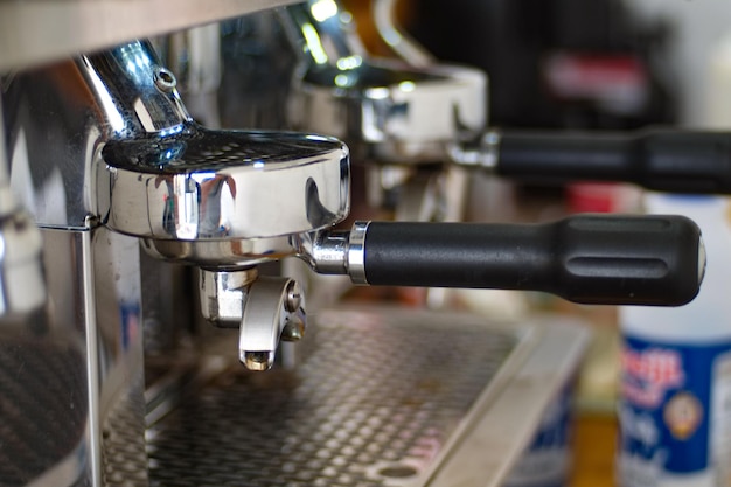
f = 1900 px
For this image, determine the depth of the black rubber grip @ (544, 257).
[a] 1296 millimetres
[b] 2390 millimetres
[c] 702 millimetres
[c]
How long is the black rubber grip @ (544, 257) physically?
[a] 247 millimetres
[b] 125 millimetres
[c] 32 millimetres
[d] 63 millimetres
[b]
